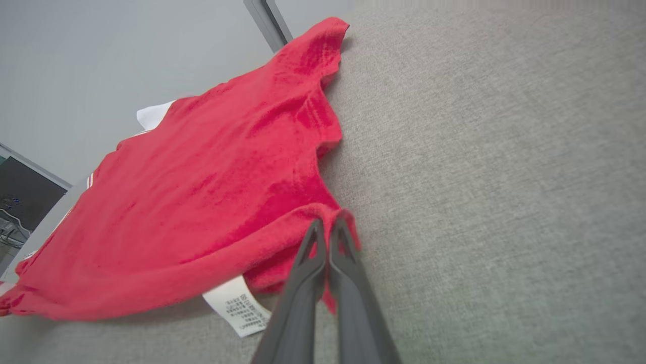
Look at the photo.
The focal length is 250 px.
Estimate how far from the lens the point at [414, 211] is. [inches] 4.6
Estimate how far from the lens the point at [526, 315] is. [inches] 3.2
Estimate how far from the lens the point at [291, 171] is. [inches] 5.9
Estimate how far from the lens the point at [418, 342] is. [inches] 3.6
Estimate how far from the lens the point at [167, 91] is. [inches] 28.8
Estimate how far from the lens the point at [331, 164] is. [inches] 6.1
